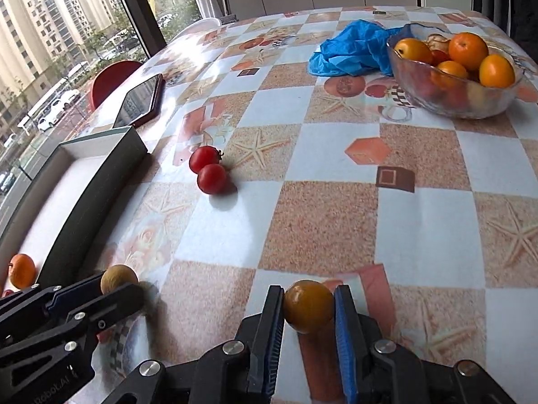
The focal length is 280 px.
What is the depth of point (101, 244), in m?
0.192
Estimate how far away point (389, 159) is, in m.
0.184
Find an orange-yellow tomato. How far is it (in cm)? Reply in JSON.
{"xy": [309, 306], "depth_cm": 10.8}
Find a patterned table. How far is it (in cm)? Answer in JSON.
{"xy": [328, 223], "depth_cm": 16.4}
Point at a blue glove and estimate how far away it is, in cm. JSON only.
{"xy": [349, 50], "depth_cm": 24.5}
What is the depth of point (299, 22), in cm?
41.8
